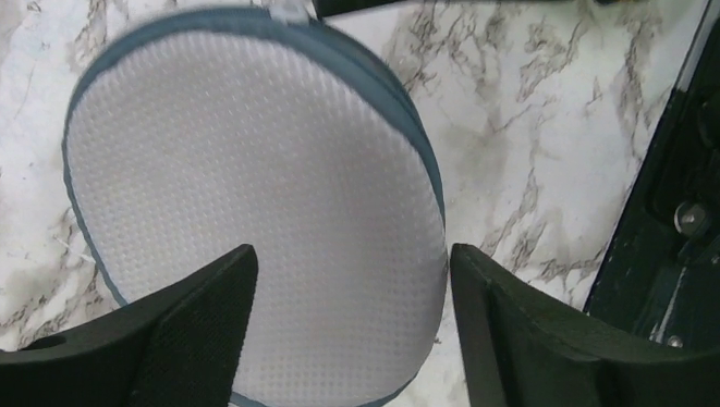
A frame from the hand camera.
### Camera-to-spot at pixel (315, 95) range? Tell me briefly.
Roughly 5 in from the viewpoint.

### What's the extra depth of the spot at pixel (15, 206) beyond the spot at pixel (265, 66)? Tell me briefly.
It's 6 in deeper.

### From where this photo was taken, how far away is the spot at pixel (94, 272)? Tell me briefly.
It's about 11 in away.

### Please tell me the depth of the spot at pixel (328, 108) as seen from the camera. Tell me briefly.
The camera is 5 in from the spot at pixel (328, 108).

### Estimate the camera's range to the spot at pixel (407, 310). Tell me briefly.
Close to 6 in.

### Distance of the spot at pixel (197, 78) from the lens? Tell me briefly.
It's 6 in away.

